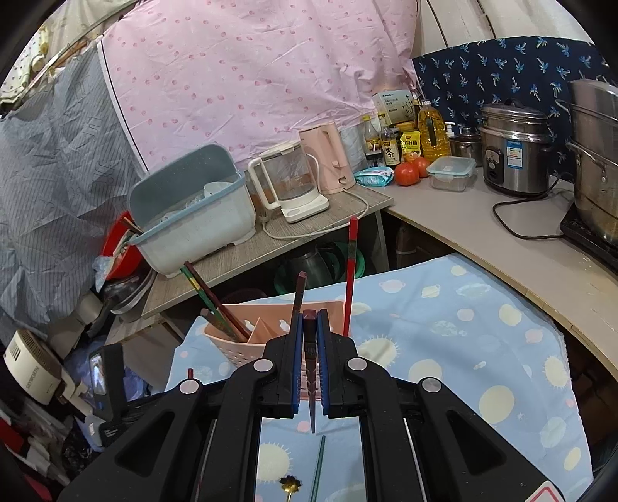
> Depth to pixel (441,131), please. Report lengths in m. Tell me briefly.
Looks like 0.684 meters.
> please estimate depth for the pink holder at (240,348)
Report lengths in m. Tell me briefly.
0.265 meters, roughly.
